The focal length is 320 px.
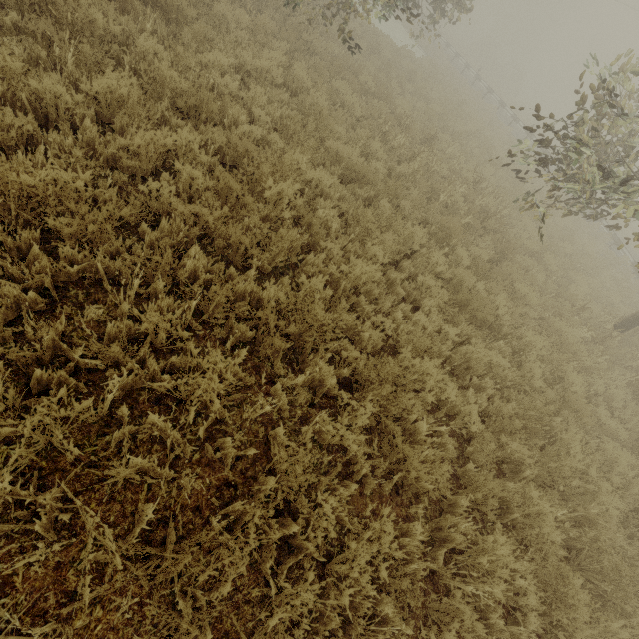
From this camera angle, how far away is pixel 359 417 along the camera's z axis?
3383 mm

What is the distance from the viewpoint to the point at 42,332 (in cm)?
243

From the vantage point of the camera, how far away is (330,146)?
6.48 m

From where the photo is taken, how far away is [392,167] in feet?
26.4

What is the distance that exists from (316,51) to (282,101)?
13.3 feet

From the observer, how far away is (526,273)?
328 inches

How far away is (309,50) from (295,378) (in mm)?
10368

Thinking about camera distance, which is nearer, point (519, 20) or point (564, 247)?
point (564, 247)

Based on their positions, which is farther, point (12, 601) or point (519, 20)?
point (519, 20)

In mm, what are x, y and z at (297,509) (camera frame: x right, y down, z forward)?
(-206, 1744, 2930)

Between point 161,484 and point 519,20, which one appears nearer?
point 161,484

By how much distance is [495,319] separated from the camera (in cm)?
634

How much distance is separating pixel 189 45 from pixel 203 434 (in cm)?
692

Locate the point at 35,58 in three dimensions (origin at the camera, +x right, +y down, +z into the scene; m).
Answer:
(-3.65, -3.35, 4.11)

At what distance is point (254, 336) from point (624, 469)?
21.1ft

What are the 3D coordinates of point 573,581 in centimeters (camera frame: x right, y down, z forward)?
(256, 264, 321)

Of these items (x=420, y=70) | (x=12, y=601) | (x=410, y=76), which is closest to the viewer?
(x=12, y=601)

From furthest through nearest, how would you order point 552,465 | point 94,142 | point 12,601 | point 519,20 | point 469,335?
point 519,20
point 469,335
point 552,465
point 94,142
point 12,601

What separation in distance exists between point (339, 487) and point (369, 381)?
131 cm

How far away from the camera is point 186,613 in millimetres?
2049

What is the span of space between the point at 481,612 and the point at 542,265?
31.4 feet

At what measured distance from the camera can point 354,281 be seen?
468 cm

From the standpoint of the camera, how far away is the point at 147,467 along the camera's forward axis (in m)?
2.46
